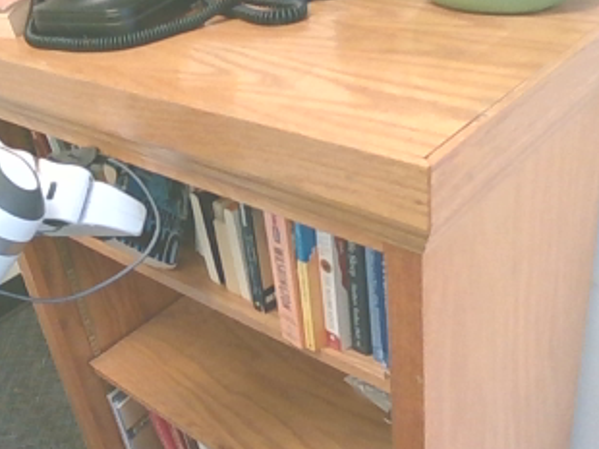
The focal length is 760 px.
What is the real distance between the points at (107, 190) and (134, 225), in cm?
5.1
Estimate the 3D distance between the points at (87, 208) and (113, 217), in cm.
2.9
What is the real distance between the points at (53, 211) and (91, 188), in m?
0.050
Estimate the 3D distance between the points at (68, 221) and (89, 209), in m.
0.028
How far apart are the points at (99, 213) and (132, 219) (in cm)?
4.1
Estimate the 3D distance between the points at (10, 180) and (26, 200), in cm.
2.3
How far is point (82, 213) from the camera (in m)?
0.833
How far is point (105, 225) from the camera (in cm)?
84.3
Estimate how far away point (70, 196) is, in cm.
82.6
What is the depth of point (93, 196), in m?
0.843
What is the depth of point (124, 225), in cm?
85.7
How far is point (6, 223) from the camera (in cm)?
72.9
